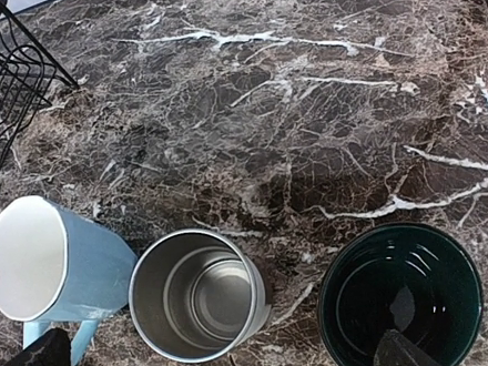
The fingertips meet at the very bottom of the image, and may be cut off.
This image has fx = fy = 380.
Q: Side of the dark green mug at 406,278 with respect to the end effector: left or right?
A: The answer is right.
Q: Side of the cup at 200,298 with respect to the end effector: left or right?
A: The answer is left.
Q: Side of the light blue mug at 44,267 with respect to the end effector: left or right?
A: The answer is left.
Q: What depth would a depth sensor at the camera report for the cup at 200,298, in millimetres?
A: Around 284 mm.
Q: Moving forward 100 mm along where it's aimed, does the hand stay short of the light blue mug at 44,267?
A: yes
Q: Robot, how far forward along the approach axis is the dark green mug at 406,278 from your fingertips, in millimetres?
A: About 116 mm along the axis.
